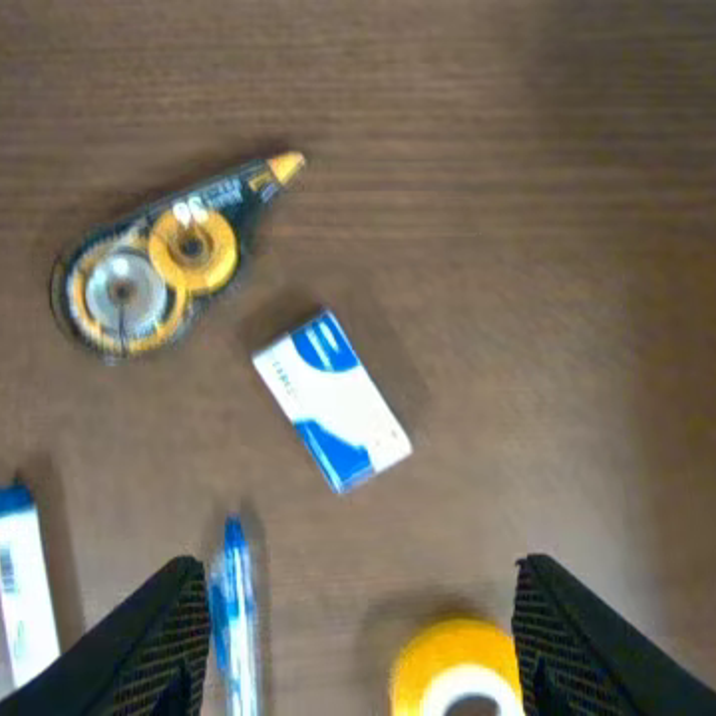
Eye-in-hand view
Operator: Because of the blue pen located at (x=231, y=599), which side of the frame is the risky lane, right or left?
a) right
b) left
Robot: b)
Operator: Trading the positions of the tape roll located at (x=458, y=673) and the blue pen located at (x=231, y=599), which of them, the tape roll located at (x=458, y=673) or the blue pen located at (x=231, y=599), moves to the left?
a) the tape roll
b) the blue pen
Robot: a)
